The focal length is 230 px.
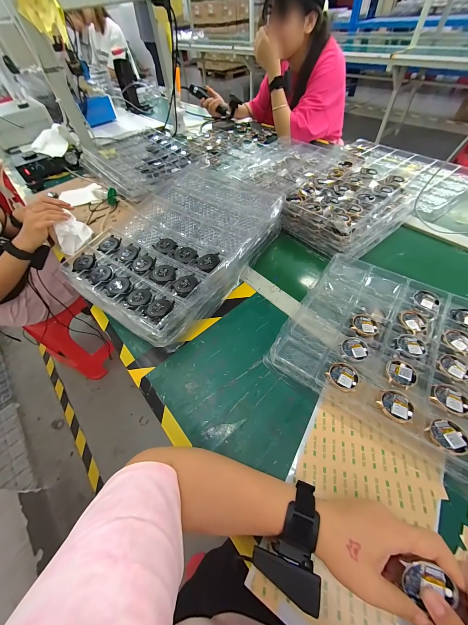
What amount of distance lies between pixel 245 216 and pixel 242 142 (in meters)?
0.695

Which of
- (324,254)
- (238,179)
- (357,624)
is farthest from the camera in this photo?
(238,179)

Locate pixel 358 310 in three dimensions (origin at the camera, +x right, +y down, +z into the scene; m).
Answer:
(0.242, -0.003, 0.451)

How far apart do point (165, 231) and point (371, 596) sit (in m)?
0.625

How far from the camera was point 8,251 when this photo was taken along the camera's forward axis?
23.58 inches

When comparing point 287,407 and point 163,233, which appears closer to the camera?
point 287,407

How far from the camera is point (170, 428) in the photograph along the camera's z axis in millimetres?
360

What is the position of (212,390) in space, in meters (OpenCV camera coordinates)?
(-0.036, 0.132, 0.394)

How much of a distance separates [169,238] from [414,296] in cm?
51.6

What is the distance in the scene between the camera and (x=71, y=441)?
41.79 inches

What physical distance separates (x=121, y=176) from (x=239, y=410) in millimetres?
775

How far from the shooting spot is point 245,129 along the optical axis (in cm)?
111.2

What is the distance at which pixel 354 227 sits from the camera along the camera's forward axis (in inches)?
20.73

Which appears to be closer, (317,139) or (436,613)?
(436,613)

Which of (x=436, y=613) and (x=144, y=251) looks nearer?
(x=436, y=613)

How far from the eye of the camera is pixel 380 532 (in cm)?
22.8

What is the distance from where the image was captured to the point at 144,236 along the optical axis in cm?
53.5

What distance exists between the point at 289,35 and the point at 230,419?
117.4 cm

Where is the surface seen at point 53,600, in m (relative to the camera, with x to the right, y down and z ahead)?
(-0.104, 0.165, 0.133)

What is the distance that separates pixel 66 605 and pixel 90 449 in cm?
115.7

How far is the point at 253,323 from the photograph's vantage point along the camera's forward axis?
0.463 meters

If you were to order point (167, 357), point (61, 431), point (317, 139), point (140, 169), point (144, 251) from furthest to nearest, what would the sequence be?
1. point (61, 431)
2. point (317, 139)
3. point (140, 169)
4. point (144, 251)
5. point (167, 357)

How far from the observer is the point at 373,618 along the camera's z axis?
0.240 metres
